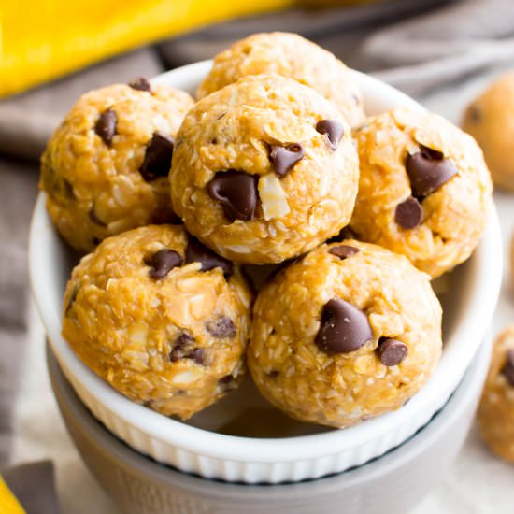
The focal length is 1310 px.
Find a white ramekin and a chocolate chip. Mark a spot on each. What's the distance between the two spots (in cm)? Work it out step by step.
White ramekin: at (272, 450), depth ~ 26.3 cm
Chocolate chip: at (342, 328), depth ~ 25.2 cm
Offset across the image ~ 2.8 cm
Depth offset = 26.3 - 25.2 = 1.1 cm
Total distance = sqrt(offset across the image**2 + depth offset**2) = sqrt(2.8**2 + 1.1**2) = 3.0 cm
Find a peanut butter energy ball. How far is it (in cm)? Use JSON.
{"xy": [160, 319], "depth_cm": 25.7}
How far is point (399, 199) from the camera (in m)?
0.270
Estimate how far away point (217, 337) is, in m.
0.260
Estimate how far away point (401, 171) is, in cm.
27.1
